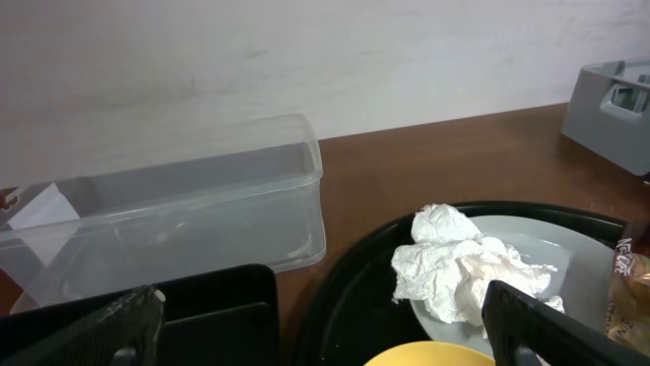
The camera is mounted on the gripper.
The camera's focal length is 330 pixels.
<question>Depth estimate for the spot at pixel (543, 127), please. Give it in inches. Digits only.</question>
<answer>22</answer>
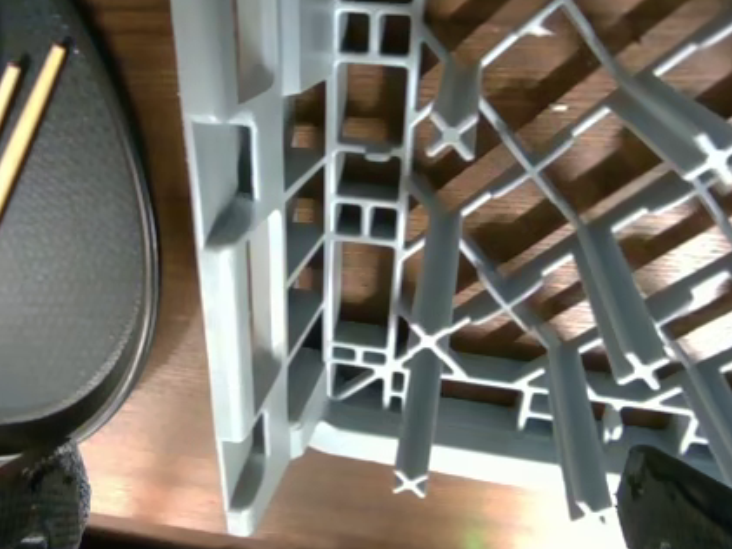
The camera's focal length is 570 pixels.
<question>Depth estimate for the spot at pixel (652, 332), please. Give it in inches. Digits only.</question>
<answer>6</answer>
